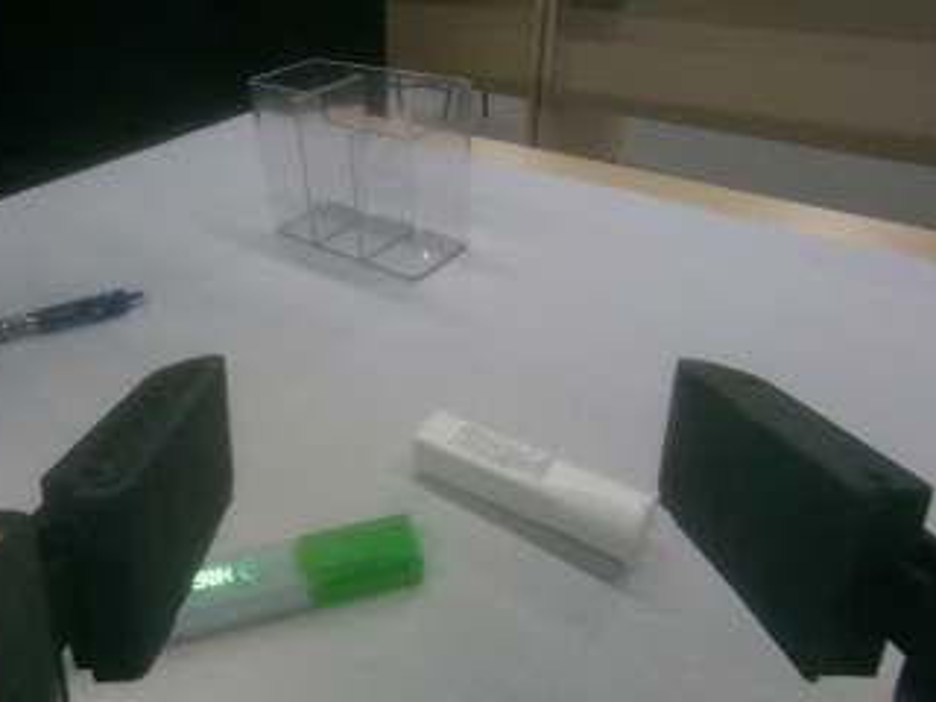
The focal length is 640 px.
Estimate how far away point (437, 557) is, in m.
0.226
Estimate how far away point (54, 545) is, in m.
0.064
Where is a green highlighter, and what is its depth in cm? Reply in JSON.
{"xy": [258, 583], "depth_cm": 20.5}
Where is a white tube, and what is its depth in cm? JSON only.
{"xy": [571, 501], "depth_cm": 21.6}
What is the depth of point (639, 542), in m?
0.210
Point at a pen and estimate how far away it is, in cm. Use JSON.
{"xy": [97, 308], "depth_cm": 36.2}
